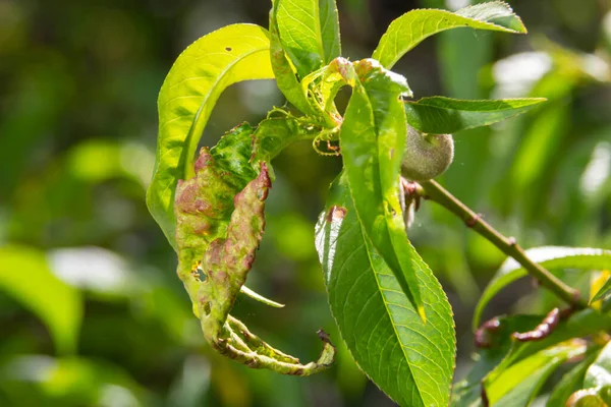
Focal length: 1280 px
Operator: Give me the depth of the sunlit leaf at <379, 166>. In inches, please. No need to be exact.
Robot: roughly 14 in
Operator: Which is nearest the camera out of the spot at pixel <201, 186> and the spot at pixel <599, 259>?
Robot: the spot at pixel <201, 186>
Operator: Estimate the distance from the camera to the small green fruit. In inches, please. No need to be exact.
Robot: roughly 16 in
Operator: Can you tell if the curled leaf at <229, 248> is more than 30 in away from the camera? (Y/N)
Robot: N
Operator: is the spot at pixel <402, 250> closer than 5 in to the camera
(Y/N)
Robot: N
